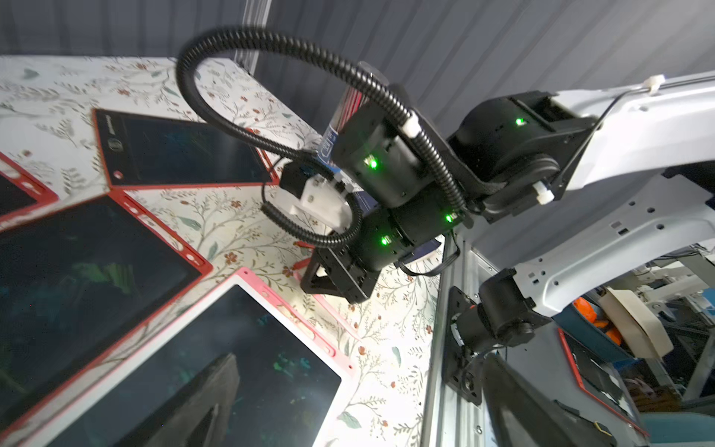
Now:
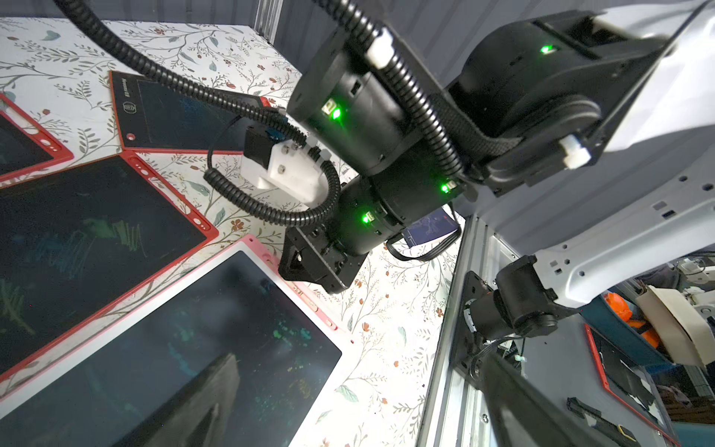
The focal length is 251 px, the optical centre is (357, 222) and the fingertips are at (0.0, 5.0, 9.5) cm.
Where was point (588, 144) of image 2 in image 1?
[551, 187]
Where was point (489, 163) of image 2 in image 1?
[484, 200]
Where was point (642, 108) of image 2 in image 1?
[587, 162]
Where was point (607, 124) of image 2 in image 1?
[564, 174]
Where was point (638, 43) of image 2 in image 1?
[579, 120]
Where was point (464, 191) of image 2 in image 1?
[463, 220]
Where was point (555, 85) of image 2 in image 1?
[527, 147]
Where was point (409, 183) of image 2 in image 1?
[420, 213]
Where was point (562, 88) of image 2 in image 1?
[532, 149]
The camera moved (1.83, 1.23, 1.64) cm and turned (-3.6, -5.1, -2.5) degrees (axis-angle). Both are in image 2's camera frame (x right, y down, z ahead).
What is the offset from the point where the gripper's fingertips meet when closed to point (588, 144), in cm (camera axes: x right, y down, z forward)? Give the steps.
Match in image 1: (551, 187)
Lens distortion: small
Without the rotation = (551, 187) rotated by (3.6, 5.1, 2.5) degrees = (594, 177)
Disparity in y = 177 - 144 = 33 px
Pixels from centre = 177 - 222 = -45 px
Depth = (focal length * move down - pixels from centre * move ahead) / disparity = (251 * 1.23 - (-45) * 1.64) / 33 = (308.73 - (-73.8)) / 33 = 382.53 / 33 = 11.6 cm
Right of the camera ≈ 10.7 cm
Down from the camera ≈ -3.4 cm
Offset = (right, down, depth) - fingertips = (10.7, -3.4, 11.6) - (0.0, 5.0, 9.5) = (10.7, -8.4, 2.1) cm
Between the fingers? no
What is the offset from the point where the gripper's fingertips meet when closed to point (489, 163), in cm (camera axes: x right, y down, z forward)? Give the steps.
Match in image 1: (484, 200)
Lens distortion: small, but non-square pixels can throw off triangulation
Estimated depth ≈ 13.1 cm
Right of the camera ≈ 6.9 cm
Down from the camera ≈ -2.9 cm
Offset = (right, down, depth) - fingertips = (6.9, -2.9, 13.1) - (0.0, 5.0, 9.5) = (6.9, -7.9, 3.6) cm
Between the fingers? no
